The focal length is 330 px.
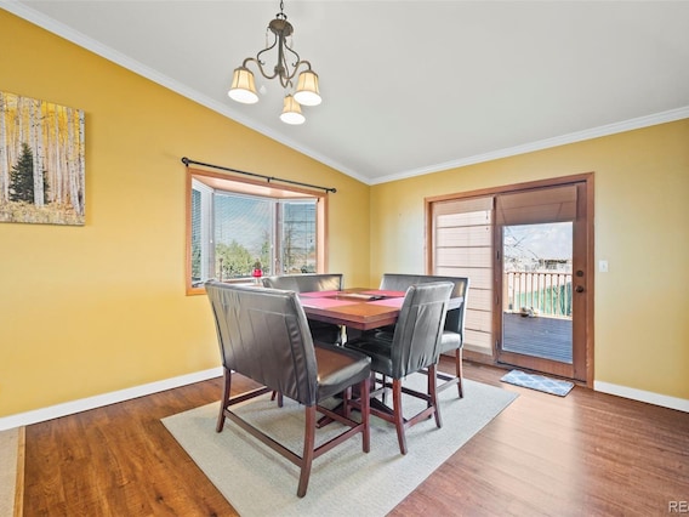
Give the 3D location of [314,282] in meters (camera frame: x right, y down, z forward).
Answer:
(-0.28, 0.23, 3.21)

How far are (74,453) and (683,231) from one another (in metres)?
4.44

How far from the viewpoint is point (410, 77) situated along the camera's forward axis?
8.31ft

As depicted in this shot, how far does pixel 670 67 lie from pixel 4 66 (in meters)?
4.45

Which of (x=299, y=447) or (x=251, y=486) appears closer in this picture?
(x=251, y=486)

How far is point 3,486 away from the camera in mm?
1800

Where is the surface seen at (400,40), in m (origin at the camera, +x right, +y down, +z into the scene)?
(0.38, -1.46, 2.21)

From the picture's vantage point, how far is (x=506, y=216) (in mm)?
3463

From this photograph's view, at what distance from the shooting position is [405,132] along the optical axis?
339 centimetres

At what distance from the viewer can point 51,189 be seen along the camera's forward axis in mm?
2528

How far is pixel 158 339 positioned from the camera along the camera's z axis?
306 centimetres

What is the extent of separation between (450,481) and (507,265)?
2400 mm

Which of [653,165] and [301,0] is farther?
[653,165]

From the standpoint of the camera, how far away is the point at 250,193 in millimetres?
4190

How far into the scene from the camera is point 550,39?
78.1 inches

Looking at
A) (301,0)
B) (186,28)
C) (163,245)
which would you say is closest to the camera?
(301,0)

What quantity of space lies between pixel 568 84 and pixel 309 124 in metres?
2.32

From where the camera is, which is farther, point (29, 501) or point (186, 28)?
point (186, 28)

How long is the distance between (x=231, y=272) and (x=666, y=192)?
4.27m

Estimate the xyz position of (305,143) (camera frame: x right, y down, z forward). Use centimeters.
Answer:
(-46, -137, 401)

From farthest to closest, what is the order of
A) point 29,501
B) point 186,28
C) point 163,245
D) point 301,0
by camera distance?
point 163,245, point 186,28, point 301,0, point 29,501

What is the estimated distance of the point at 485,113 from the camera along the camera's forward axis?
283cm

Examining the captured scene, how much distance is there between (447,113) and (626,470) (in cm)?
280
